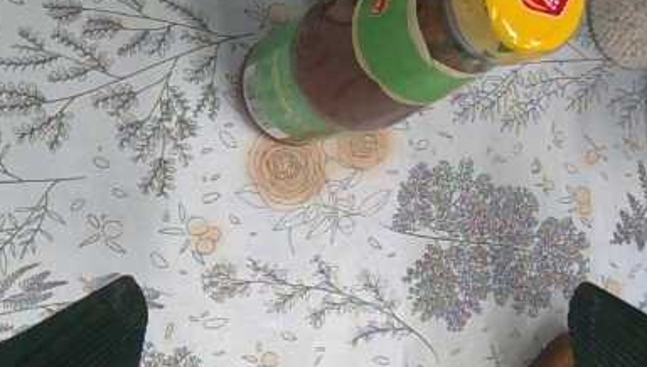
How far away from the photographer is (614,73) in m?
0.421

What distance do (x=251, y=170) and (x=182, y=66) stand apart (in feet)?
0.185

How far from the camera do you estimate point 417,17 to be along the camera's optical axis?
194mm

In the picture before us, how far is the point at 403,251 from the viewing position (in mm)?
369

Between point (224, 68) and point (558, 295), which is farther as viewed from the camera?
point (558, 295)

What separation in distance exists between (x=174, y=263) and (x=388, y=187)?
112 mm

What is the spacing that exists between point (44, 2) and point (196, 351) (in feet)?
0.537

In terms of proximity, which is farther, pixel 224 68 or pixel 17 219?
pixel 224 68

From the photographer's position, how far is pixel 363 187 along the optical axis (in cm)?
36.1

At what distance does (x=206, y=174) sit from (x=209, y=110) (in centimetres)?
2.9

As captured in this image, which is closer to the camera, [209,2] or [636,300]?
[209,2]

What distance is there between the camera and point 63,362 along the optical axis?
4.28 inches

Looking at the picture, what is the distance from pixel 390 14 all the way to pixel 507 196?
0.212 meters

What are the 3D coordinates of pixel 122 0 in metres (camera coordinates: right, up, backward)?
(-0.087, 0.079, -0.323)

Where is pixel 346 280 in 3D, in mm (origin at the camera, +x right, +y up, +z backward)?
(12, -48, -357)

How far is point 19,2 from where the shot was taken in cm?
30.8

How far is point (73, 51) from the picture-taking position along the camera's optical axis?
0.315 metres

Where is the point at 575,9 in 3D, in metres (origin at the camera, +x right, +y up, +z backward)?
(0.062, 0.043, -0.175)

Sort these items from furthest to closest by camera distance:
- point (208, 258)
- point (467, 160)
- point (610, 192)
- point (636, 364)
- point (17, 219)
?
1. point (610, 192)
2. point (467, 160)
3. point (208, 258)
4. point (17, 219)
5. point (636, 364)

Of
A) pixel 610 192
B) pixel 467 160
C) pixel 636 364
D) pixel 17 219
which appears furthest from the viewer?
pixel 610 192

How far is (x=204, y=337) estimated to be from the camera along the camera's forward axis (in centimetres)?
33.2

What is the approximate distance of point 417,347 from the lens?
1.214 ft

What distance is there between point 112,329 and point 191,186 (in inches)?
8.05
